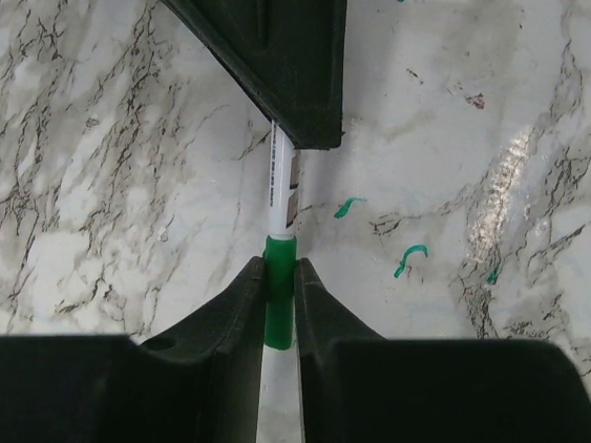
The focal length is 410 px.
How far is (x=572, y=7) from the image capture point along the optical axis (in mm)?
181

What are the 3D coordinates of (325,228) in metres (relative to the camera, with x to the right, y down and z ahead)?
(0.014, 0.003, 0.185)

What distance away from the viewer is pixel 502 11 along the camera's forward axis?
18.4 cm

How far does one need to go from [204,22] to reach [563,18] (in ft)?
0.538

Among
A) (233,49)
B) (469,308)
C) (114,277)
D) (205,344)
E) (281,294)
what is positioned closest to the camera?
(205,344)

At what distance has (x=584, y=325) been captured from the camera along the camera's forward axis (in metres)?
0.168

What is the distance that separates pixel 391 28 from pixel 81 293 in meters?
0.192

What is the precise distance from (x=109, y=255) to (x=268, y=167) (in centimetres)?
8.7

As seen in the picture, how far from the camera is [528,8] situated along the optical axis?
0.601ft

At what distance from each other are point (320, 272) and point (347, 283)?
1.3 cm

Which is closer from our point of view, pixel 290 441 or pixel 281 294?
pixel 281 294

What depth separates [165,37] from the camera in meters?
0.204

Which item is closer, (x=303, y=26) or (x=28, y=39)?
(x=303, y=26)

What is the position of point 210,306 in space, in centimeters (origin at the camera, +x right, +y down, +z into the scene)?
(-2.1, 2.0, 10.0)

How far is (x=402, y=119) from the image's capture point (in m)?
0.185

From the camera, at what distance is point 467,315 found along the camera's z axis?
17.4 cm

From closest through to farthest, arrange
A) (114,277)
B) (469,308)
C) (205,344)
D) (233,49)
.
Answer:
1. (205,344)
2. (233,49)
3. (469,308)
4. (114,277)

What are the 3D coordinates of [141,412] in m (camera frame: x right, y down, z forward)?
(-0.016, 0.019, 0.042)

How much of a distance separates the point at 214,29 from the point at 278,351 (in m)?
0.130

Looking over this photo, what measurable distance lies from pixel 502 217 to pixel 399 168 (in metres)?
0.049

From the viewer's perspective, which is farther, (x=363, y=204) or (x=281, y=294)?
(x=363, y=204)

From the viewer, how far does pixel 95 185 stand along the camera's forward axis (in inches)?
7.89

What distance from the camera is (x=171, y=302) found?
19.0 cm
